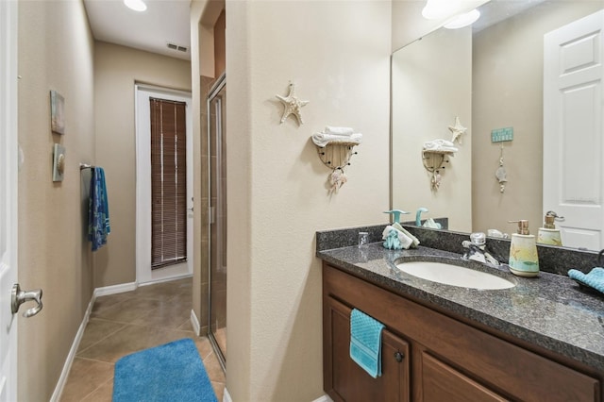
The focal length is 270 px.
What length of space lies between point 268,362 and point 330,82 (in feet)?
4.86

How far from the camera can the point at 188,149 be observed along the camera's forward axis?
3.82m

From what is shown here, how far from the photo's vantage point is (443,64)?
5.22ft

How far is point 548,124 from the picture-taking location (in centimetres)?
115

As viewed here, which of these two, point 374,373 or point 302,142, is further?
point 302,142

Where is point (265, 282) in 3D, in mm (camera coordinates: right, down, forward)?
(-174, 391, 1313)

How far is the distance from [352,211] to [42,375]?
6.09 feet

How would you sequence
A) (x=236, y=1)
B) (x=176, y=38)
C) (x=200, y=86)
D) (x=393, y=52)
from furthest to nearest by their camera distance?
1. (x=176, y=38)
2. (x=200, y=86)
3. (x=393, y=52)
4. (x=236, y=1)

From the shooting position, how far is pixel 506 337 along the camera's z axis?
75cm

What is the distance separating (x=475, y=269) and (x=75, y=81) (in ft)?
10.00

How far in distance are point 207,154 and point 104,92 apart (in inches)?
77.0

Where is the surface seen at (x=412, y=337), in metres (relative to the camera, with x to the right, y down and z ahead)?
(0.41, 0.50, 1.01)

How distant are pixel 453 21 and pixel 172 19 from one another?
8.59ft

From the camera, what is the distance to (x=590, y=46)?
1.03 m

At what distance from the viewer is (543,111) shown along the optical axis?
1.17 metres

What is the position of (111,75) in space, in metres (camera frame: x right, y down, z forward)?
(-2.26, -1.50, 3.26)

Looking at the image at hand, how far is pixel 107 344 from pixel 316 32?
278cm

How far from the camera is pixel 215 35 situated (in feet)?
8.14

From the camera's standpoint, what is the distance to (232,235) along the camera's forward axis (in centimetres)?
148

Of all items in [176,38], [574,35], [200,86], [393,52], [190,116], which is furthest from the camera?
[190,116]

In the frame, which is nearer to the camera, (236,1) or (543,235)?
(543,235)

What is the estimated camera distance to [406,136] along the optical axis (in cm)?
174
